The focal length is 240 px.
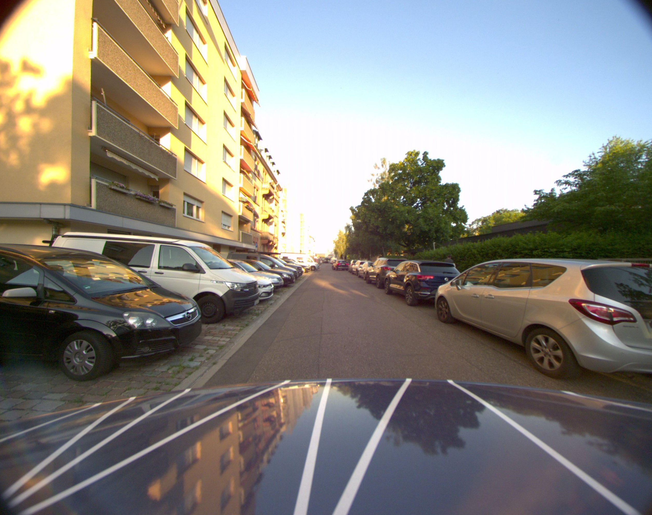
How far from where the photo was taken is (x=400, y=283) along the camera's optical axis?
8721mm

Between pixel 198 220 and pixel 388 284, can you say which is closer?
pixel 388 284

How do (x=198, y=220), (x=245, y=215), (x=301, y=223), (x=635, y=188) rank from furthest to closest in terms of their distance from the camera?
1. (x=301, y=223)
2. (x=245, y=215)
3. (x=198, y=220)
4. (x=635, y=188)

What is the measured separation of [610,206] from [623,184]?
4.07 ft

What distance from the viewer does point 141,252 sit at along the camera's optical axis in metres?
5.56

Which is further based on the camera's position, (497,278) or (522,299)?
(497,278)

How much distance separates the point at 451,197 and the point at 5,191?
25902 millimetres

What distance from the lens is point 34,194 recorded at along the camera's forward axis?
7.96m

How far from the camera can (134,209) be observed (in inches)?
403

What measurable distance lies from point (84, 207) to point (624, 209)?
2092cm

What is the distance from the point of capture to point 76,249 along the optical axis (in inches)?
220

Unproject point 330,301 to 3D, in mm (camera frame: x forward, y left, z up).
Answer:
(9258, -178, -1735)

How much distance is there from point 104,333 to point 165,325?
66 cm

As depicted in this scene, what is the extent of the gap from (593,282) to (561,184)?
11497 millimetres

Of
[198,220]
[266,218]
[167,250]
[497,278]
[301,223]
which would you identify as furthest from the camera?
[301,223]

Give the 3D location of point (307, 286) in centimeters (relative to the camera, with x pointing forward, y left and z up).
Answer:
(1480, 112, -182)

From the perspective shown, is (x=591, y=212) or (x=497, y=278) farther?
(x=591, y=212)

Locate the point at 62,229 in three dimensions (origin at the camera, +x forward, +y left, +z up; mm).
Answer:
(8049, 8803, 917)

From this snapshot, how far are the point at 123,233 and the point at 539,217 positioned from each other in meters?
19.1

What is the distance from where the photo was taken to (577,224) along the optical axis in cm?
1015

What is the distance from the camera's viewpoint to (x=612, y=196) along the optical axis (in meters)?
9.14

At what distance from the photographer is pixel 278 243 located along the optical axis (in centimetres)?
4237

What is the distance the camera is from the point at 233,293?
5817mm
